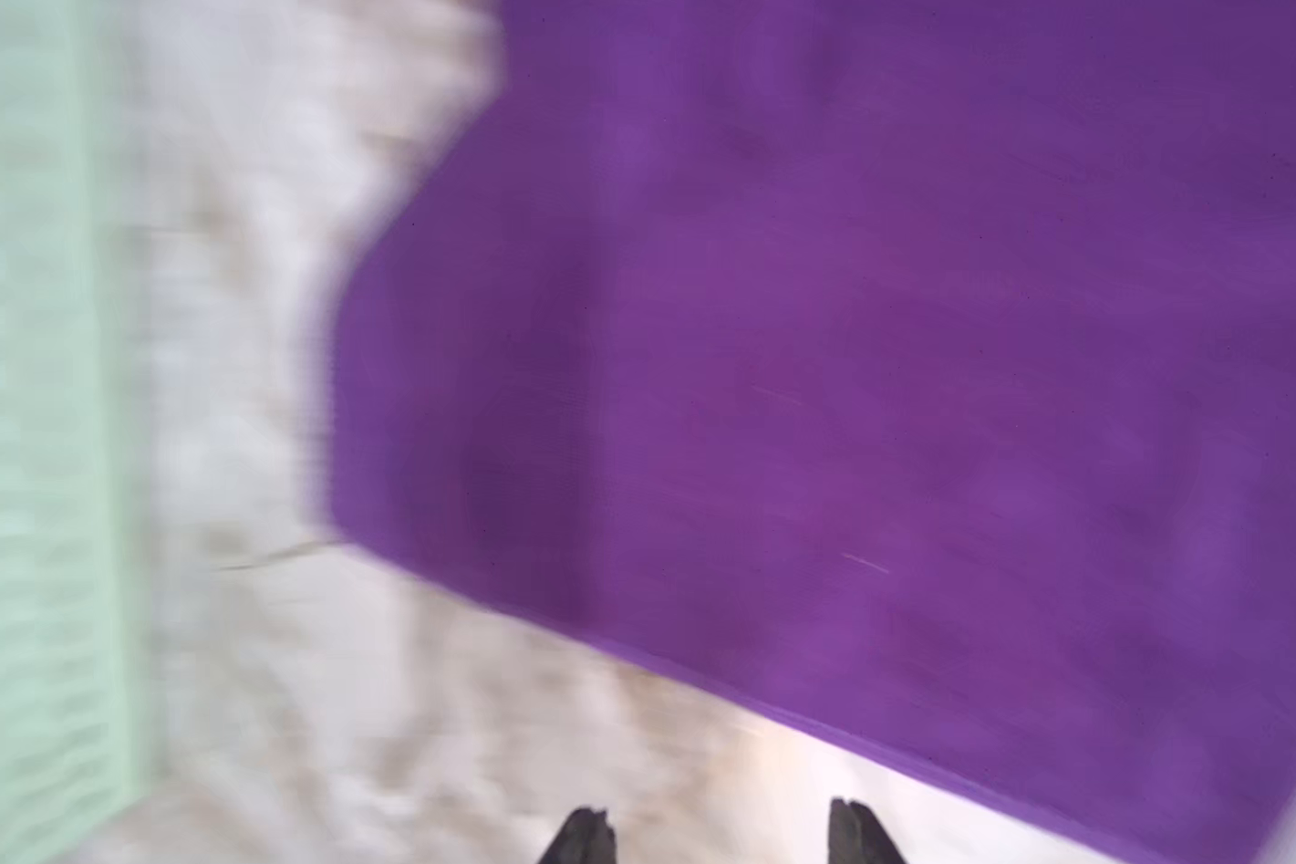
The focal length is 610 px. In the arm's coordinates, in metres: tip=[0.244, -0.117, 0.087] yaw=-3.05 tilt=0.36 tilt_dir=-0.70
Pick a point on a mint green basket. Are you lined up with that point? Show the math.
Mint green basket: pixel (2, 754)
Going straight down, the gripper lands at: (800, 617)
Error right in the picture ≈ -0.258 m
Error up in the picture ≈ -0.053 m
Picture right, in the arm's axes = (cos(yaw), sin(yaw)) = (cos(-3.05), sin(-3.05)) = (-0.996, -0.091)
Picture up, in the arm's axes = (-sin(yaw), cos(yaw)) = (0.091, -0.996)
Move = error right · picture right + error up · picture up = -0.258 · (-0.996, -0.091) + (-0.053) · (0.091, -0.996) = (0.252, 0.076) m
New position = tip + move = (0.244, -0.117) + (0.252, 0.076) = (0.496, -0.041) m
Length of the move = √(0.252² + 0.076²) = 0.263 m
Lined up (within 0.02 m)? 0.263 ≥ 0.02, so no
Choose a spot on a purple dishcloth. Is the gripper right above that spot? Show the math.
Purple dishcloth: pixel (963, 324)
Going straight down, the gripper lands at: (800, 617)
Error right in the picture ≈ 0.037 m
Error up in the picture ≈ 0.073 m
Picture right, in the arm's axes = (cos(yaw), sin(yaw)) = (cos(-3.05), sin(-3.05)) = (-0.996, -0.091)
Picture up, in the arm's axes = (-sin(yaw), cos(yaw)) = (0.091, -0.996)
Move = error right · picture right + error up · picture up = 0.037 · (-0.996, -0.091) + 0.073 · (0.091, -0.996) = (-0.030, -0.076) m
New position = tip + move = (0.244, -0.117) + (-0.030, -0.076) = (0.214, -0.193) m
Length of the move = √((-0.030)² + (-0.076)²) = 0.082 m
Lined up (within 0.02 m)? 0.082 ≥ 0.02, so no
